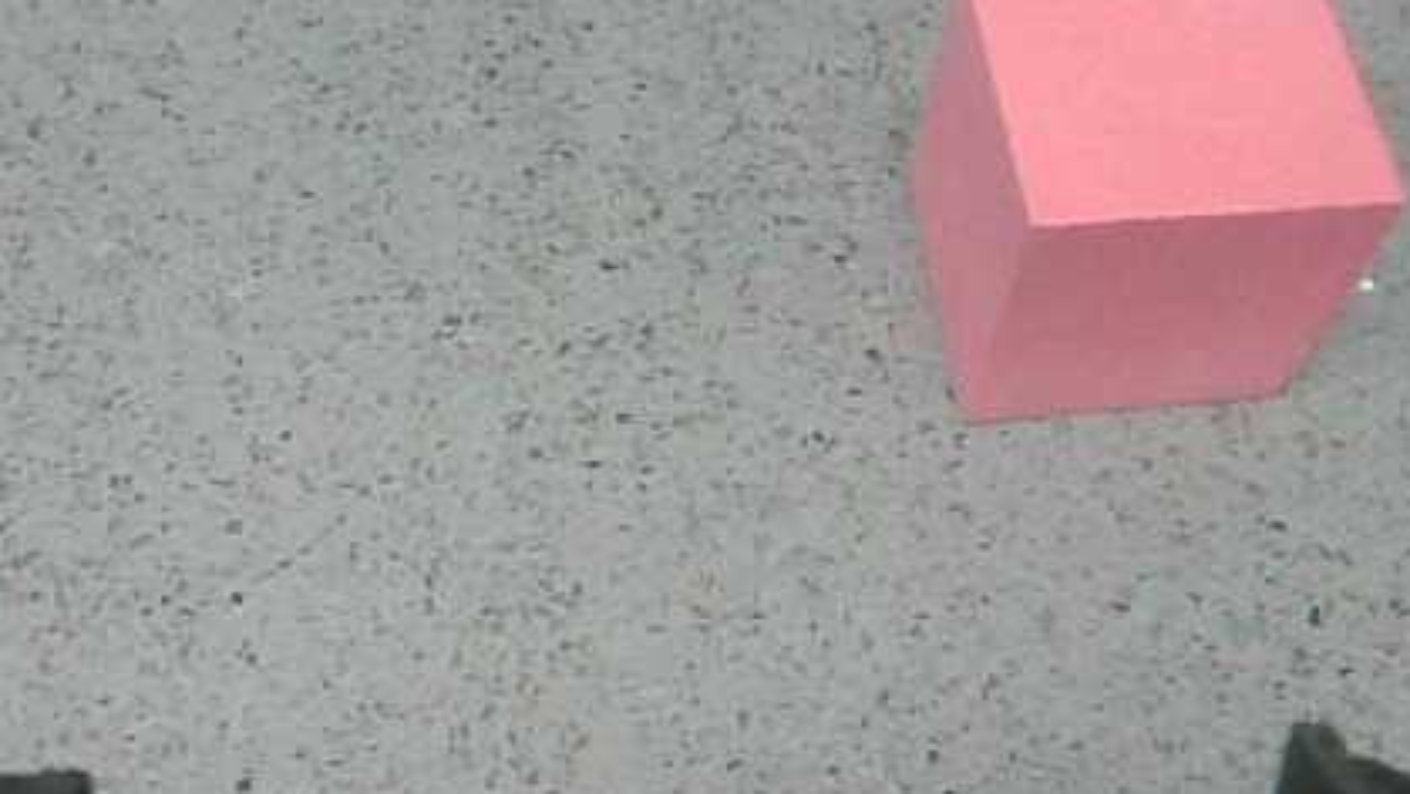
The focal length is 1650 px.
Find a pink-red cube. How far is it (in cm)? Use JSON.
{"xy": [1155, 176], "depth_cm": 25.6}
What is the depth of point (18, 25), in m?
0.339
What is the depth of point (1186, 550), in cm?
28.9
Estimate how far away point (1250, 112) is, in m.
0.263
